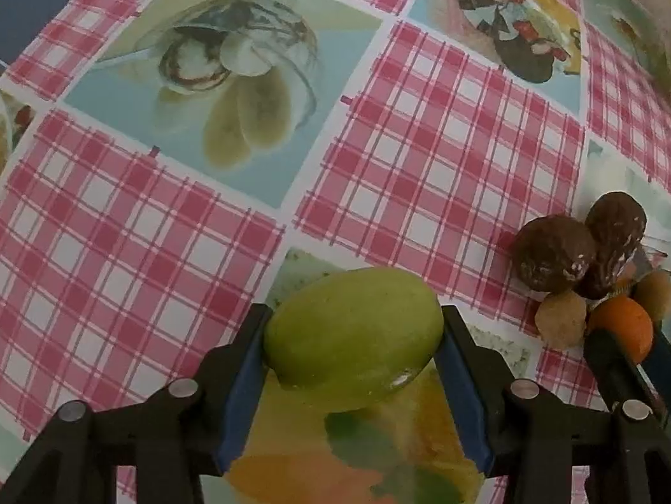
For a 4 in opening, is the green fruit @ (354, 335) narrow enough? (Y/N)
Y.
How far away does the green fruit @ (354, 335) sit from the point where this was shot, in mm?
91 mm.
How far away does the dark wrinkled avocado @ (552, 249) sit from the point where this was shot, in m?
0.139 m.
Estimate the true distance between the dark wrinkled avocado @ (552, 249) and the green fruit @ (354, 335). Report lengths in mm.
93 mm.
